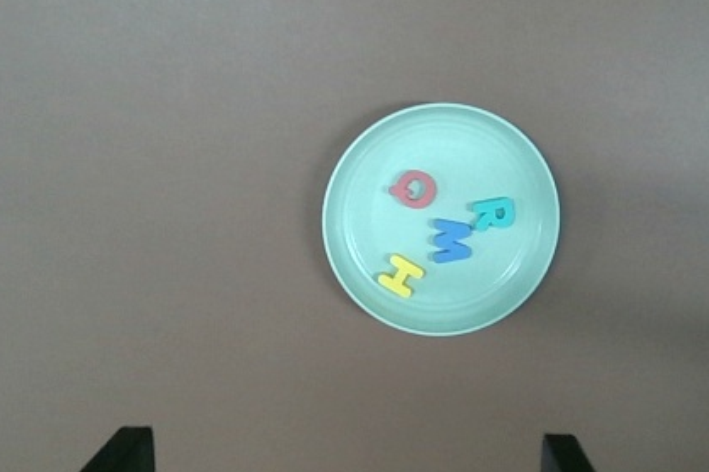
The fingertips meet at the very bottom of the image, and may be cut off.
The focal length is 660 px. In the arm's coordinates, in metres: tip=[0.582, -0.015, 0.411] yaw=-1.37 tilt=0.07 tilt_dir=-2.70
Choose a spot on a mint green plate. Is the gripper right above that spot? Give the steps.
Mint green plate: pixel (474, 158)
Going straight down, the gripper lands at: (370, 213)
Offset right in the image ≈ 0.090 m
Offset up in the image ≈ 0.046 m
Image right, in the arm's axes = (cos(yaw), sin(yaw)) = (cos(-1.37), sin(-1.37)) = (0.199, -0.980)
Image up, in the arm's axes = (-sin(yaw), cos(yaw)) = (0.980, 0.199)
Move = offset right × image right + offset up × image up = 0.090 × (0.199, -0.980) + 0.046 × (0.980, 0.199) = (0.063, -0.079) m
Target = tip + move = (0.582, -0.015) + (0.063, -0.079) = (0.645, -0.094) m
Distance to move = √(0.063² + (-0.079)²) = 0.101 m
Lined up (within 0.02 m)? 0.101 ≥ 0.02, so no
